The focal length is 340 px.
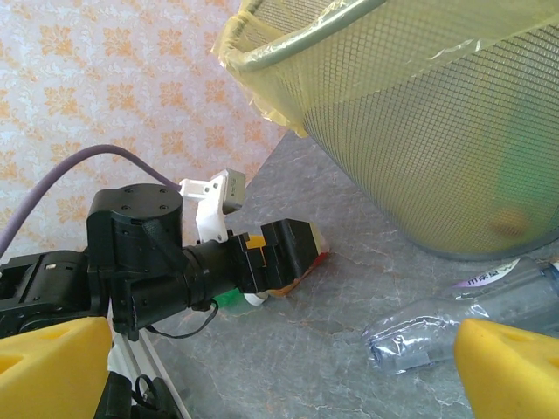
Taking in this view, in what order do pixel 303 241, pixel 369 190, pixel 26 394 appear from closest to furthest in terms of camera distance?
1. pixel 26 394
2. pixel 369 190
3. pixel 303 241

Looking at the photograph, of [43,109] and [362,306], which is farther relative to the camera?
[43,109]

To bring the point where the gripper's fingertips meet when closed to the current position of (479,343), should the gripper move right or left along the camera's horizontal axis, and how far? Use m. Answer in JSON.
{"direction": "right", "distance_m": 0.048}

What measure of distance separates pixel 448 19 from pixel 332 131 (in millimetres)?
106

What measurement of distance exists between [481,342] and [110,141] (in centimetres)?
67.0

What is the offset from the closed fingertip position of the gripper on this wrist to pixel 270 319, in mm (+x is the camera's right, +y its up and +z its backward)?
(-18, -118, -368)

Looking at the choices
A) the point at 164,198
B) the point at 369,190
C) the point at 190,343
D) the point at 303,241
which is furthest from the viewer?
the point at 190,343

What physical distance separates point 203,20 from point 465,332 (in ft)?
2.441

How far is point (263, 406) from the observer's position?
0.391 m

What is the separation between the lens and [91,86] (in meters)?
0.590

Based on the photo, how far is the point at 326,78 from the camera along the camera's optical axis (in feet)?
0.644

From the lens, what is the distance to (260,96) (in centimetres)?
24.9

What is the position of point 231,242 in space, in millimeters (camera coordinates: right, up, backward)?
(-52, -36, -341)

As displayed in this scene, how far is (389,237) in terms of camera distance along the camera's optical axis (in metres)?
0.420

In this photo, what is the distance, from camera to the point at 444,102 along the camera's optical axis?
0.196 m

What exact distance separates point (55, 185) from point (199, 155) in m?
0.268

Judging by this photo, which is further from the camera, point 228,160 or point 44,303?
point 228,160

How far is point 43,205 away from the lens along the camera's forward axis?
0.582 meters

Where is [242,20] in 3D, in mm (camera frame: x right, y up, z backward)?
(-37, 168, -307)

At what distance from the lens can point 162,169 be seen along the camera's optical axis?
688mm

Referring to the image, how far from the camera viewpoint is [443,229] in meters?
0.313

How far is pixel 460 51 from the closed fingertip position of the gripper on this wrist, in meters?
0.157

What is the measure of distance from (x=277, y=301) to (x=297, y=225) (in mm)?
173

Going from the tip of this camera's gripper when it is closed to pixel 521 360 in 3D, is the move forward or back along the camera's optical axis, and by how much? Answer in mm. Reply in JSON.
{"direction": "back", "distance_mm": 24}

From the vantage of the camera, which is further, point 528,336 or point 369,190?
point 369,190

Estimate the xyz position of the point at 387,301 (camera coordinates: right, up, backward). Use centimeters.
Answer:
(11.4, -10.4, -37.2)

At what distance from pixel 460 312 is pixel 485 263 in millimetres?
90
